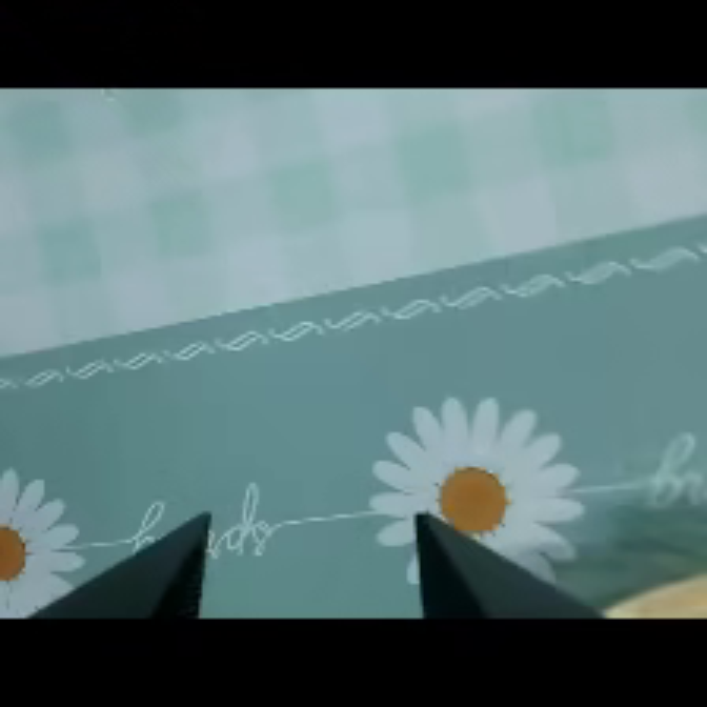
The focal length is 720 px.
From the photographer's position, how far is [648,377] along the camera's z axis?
1.328 feet

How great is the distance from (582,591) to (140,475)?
278 mm

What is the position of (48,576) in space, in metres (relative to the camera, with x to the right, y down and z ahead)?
(-0.174, 0.123, 0.489)

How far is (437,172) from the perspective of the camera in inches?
16.71

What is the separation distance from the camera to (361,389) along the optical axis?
1.433 feet

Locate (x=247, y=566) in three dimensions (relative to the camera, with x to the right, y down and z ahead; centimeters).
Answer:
(-3.7, 10.9, 45.8)

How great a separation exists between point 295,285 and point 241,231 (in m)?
0.048

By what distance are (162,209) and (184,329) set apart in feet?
0.253

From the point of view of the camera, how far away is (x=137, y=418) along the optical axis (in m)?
0.468

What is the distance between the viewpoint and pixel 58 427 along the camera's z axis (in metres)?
0.480

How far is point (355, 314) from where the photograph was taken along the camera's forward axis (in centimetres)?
43.7

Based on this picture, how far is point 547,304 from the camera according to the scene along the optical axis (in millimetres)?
415

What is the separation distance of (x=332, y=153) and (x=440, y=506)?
0.727ft

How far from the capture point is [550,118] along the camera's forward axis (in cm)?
41.2

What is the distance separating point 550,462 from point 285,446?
0.157m

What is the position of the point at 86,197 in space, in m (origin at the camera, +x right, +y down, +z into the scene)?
(-0.142, -0.127, 0.467)

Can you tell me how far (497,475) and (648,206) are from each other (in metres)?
0.172

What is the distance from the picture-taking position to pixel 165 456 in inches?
18.33
